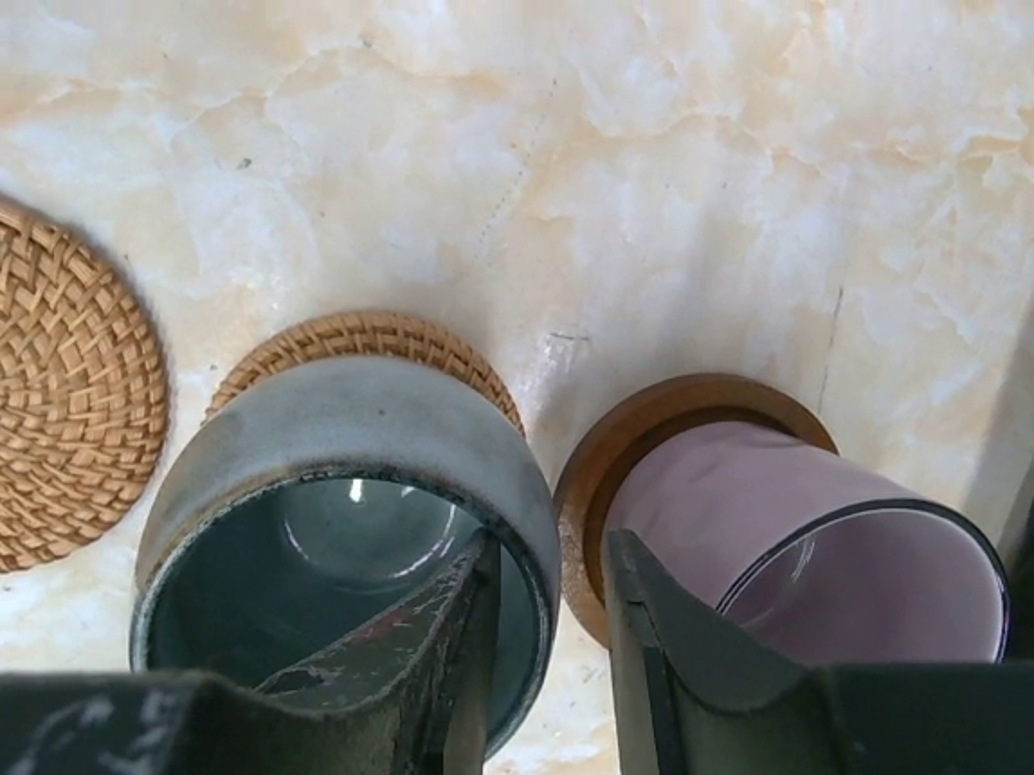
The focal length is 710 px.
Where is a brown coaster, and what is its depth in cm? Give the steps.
Pixel: (81, 392)
Edges: (81, 242), (81, 545)
Size in the image = 545 - 242 = 303 px
True size ≈ 8.7 cm
Depth = focal length · true size / size in the image = 710 · 8.7 / 303 = 20.4 cm
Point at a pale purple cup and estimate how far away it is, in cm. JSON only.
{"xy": [843, 568], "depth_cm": 23.2}
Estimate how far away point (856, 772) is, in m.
0.033
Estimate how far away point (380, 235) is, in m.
0.204
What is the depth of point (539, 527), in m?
0.148
